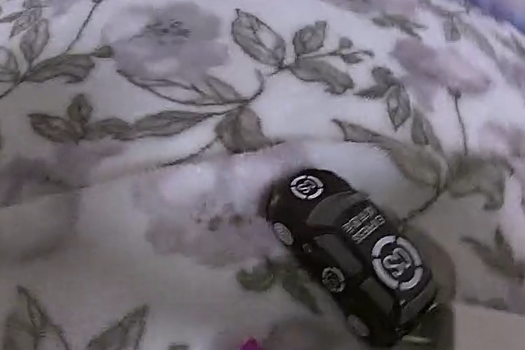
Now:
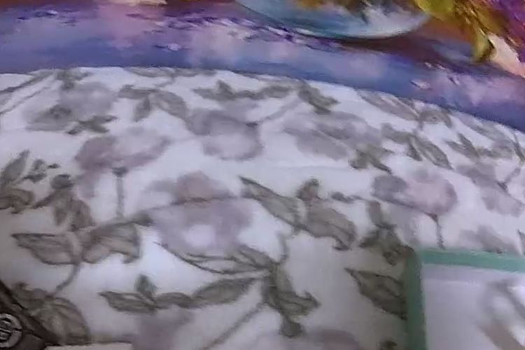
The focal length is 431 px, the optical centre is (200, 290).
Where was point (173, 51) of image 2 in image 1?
out of view
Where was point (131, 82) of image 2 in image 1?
out of view
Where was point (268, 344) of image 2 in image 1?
out of view
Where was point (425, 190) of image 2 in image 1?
out of view
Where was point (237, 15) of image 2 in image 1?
out of view
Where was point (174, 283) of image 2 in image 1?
out of view
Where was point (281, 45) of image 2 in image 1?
out of view
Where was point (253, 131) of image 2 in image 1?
out of view
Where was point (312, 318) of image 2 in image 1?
out of view
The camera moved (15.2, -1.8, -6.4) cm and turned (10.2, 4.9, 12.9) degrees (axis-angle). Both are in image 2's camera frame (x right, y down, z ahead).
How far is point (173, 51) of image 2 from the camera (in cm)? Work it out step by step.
Same point in image 1: out of view, so can't triangulate
Depth by eye ≈ 33.0 cm
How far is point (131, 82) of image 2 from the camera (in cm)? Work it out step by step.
Same point in image 1: out of view, so can't triangulate
Depth by eye ≈ 33.1 cm
